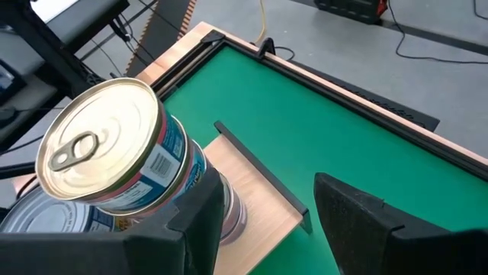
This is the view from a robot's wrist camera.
3D dist the can at x=110, y=153 to the dark strip at x=268, y=175: 23 cm
the can at x=110, y=153 - width: 8 cm
camera depth of the dark strip at x=268, y=175: 35 cm
